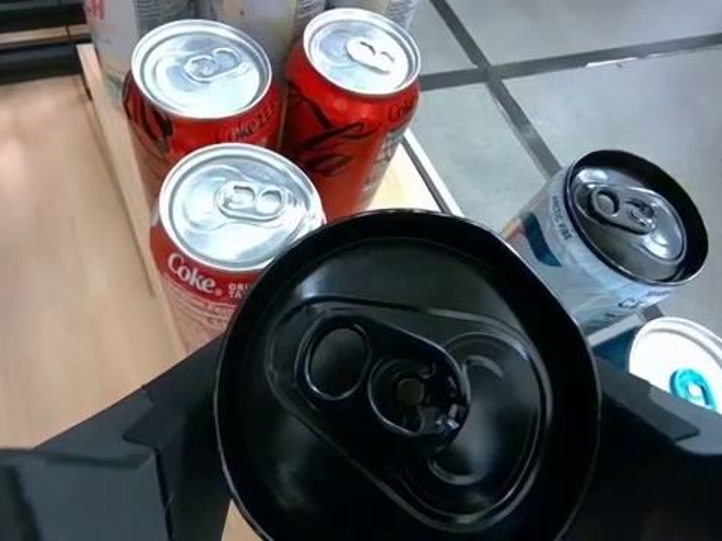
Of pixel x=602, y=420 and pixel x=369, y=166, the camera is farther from pixel x=369, y=166.
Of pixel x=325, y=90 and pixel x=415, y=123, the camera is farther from pixel x=415, y=123.
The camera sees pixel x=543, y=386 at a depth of 7.4 cm.
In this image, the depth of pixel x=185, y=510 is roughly 6.9 cm.
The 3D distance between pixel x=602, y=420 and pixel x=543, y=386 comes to 1.0 cm.
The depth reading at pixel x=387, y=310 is 7.4 cm.
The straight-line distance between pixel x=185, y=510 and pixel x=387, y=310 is 4.1 cm.
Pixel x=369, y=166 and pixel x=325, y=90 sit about 4.9 cm from each other.
